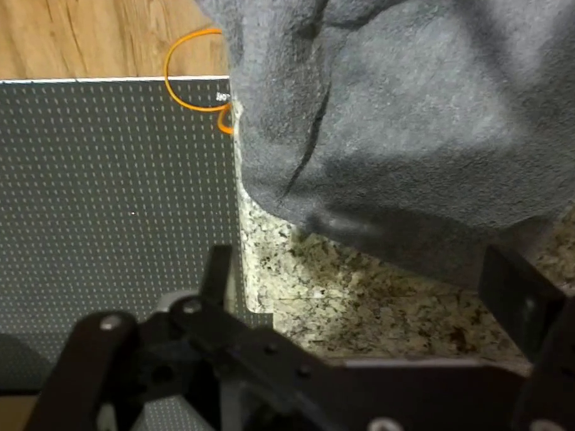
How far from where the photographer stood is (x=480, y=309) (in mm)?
462

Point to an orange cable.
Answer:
[167,72]

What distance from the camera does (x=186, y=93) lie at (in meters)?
1.23

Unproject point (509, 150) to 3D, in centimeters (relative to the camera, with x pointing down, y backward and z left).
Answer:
(-4.9, -34.8, -16.5)

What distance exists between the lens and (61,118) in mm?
1244

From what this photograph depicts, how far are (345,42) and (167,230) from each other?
1.23m

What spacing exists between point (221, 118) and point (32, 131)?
0.52m

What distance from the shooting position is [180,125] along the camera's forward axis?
1275mm

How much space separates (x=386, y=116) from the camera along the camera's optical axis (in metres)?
0.34

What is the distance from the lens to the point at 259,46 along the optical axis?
263 millimetres

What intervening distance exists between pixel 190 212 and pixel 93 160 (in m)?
0.32

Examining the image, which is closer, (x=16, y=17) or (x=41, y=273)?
(x=16, y=17)

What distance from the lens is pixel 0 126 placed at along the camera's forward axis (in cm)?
124.0

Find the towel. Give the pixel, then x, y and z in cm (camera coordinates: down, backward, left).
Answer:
(411, 110), at (-7.6, -33.5, -8.9)

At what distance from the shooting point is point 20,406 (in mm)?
1757

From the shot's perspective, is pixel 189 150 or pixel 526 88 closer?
pixel 526 88

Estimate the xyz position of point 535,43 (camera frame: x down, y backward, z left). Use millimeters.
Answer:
(-113, -308, -162)

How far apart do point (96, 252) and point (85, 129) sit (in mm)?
428

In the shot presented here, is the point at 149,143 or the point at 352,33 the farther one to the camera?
the point at 149,143
